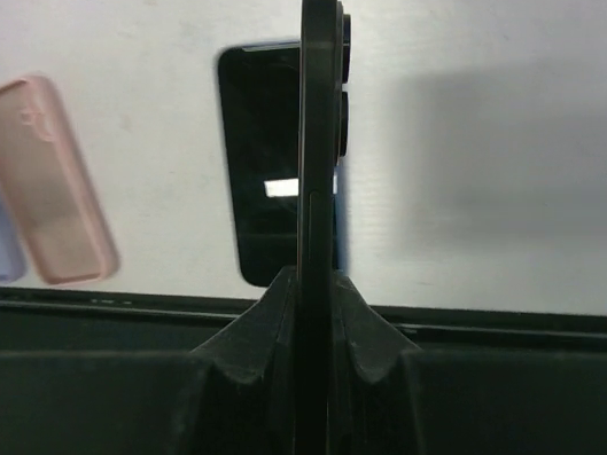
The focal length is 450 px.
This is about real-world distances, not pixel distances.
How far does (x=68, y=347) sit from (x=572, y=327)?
0.38 metres

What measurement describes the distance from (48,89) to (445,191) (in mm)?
270

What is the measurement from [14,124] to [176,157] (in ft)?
0.45

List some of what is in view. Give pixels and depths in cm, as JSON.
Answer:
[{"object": "black case", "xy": [320, 118], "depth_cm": 10.1}]

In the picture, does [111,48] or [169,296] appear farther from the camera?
[169,296]

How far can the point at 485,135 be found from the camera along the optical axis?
0.22 metres

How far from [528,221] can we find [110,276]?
289 millimetres

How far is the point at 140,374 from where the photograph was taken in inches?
1.31

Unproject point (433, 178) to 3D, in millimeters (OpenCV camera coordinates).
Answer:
(69, -26, 237)

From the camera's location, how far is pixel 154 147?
0.966 ft

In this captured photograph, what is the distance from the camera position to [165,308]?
13.29 inches

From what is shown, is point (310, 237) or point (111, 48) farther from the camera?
point (111, 48)

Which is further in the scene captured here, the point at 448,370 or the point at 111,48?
the point at 111,48

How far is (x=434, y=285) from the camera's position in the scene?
25.6 centimetres

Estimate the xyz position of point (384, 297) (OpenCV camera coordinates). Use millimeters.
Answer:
(49, 42, 270)

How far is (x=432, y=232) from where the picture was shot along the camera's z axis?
0.810 feet

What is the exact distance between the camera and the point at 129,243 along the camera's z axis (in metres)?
0.33

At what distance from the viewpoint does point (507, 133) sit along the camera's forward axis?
21.8 cm
